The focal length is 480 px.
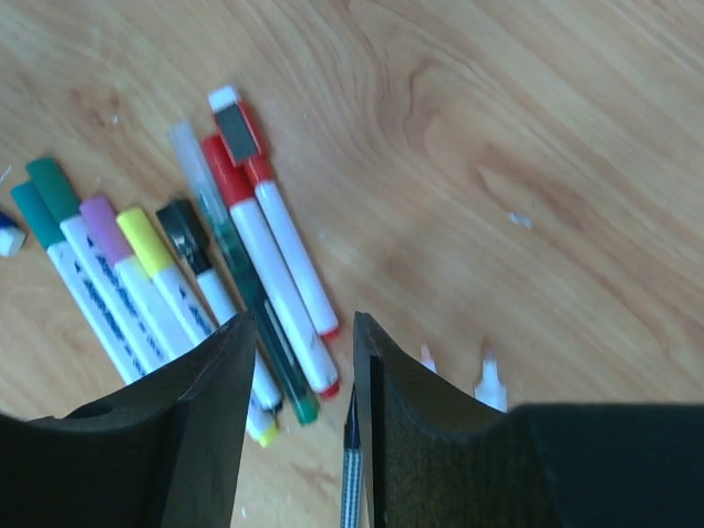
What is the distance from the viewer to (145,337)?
0.693 feet

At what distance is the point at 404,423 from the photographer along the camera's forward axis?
0.222 feet

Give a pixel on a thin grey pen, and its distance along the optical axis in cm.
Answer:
(351, 475), 22.3 cm

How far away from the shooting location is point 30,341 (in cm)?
22.8

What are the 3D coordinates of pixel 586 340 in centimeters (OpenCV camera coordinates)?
(9.6, 3.1, 20.2)

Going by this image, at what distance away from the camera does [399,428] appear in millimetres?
67

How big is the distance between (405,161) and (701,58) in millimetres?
110

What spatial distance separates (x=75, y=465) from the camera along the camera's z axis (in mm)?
46

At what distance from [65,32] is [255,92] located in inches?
3.51

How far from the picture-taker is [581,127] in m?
0.186

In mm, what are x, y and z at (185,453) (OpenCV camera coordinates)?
(-27, 30, 74)

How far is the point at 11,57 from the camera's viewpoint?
20.2cm

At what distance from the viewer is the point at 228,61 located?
0.635ft

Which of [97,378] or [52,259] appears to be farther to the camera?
[97,378]

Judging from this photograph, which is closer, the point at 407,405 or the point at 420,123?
the point at 407,405

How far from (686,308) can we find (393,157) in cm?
13.0

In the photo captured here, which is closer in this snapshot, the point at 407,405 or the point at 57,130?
the point at 407,405

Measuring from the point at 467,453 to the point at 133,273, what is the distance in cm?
19.5
